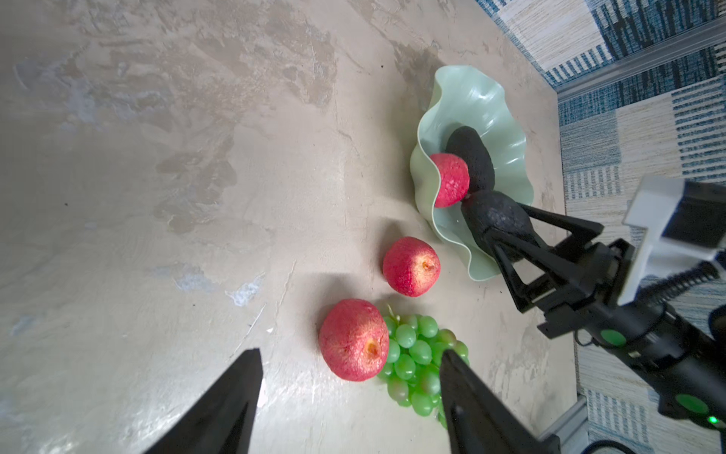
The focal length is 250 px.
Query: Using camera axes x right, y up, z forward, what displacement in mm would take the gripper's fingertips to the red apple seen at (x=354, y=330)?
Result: 5, -25, 92
